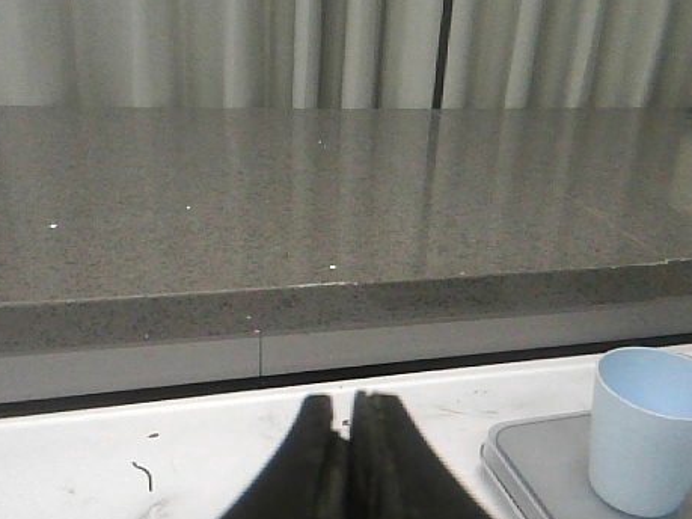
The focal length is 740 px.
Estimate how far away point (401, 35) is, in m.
1.202
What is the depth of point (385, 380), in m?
0.648
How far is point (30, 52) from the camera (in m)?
1.068
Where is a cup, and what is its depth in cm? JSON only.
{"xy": [661, 447], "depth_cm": 42.1}
